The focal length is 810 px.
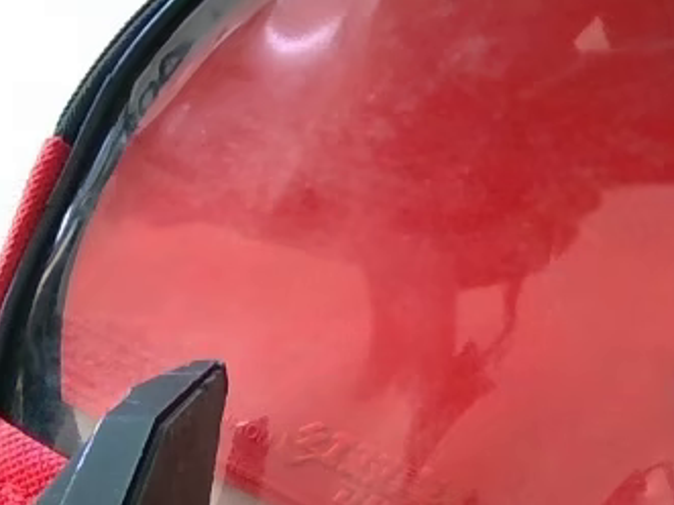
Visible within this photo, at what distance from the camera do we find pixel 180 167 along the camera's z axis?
0.154 metres

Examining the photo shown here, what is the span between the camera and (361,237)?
0.142 m

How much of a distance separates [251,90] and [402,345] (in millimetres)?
58

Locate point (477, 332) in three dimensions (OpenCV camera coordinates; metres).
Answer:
(0.024, 0.014, 0.133)

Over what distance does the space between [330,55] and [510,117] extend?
0.037m

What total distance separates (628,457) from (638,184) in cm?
4.7

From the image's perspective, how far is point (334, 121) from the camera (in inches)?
5.98

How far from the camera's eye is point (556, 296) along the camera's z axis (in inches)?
5.23

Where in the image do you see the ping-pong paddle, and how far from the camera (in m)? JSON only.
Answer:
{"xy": [567, 198], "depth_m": 0.139}

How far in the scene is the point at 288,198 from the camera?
0.484ft

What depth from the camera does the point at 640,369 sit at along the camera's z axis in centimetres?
12.6

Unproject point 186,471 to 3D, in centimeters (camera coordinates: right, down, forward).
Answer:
(-1.9, 2.8, 10.2)

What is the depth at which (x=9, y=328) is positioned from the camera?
0.146 metres

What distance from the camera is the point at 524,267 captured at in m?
0.135
